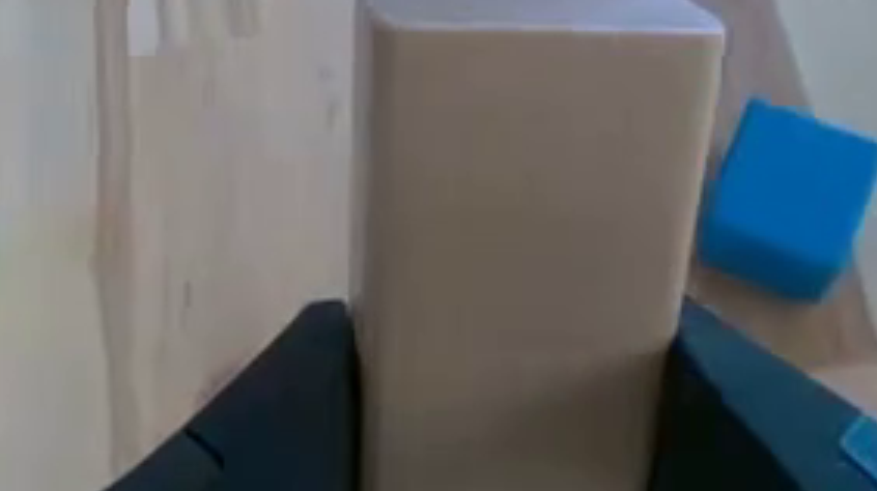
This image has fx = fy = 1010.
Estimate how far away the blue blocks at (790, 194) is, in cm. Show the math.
Physical span ≈ 4.0 cm
Edges: (755, 288), (820, 119)
Span in pixels = √((820 − 755)² + (288 − 119)²) = 181 px
Depth = focal length × physical span / span in pixels = 1010 × 4.0 / 181 = 22.3 cm
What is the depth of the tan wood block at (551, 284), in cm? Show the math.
Physical span ≈ 2.9 cm
Edges: (353, 280), (683, 288)
Span in pixels = √((683 − 353)² + (288 − 280)²) = 330 px
Depth = focal length × physical span / span in pixels = 1010 × 2.9 / 330 = 8.9 cm
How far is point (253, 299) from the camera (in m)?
0.257
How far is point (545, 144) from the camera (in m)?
0.085
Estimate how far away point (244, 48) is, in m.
0.285
